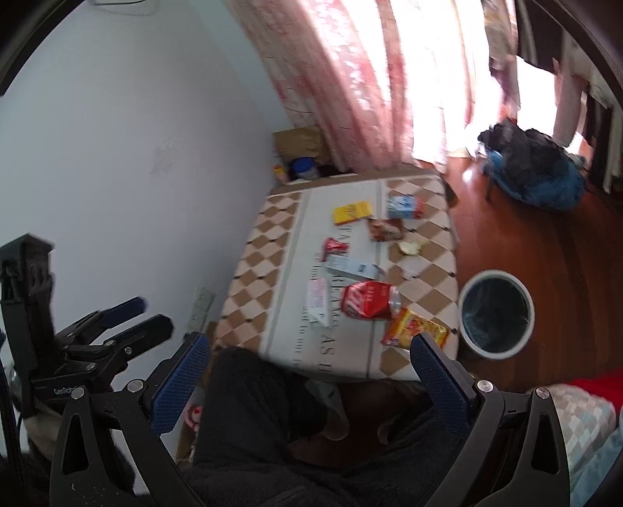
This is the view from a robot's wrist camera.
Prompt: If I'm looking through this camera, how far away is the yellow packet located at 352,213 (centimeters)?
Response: Estimated at 62.3 centimeters.

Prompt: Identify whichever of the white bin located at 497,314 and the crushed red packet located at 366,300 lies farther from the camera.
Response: The white bin is the more distant one.

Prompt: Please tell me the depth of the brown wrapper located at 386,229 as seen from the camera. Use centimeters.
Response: About 54.4 centimeters from the camera.

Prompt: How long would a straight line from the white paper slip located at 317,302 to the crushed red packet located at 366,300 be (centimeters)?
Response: Approximately 10.5 centimeters.

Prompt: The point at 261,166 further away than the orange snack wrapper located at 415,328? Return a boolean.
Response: true

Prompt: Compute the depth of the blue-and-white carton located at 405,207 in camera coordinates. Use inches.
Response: It's roughly 21.3 inches from the lens.

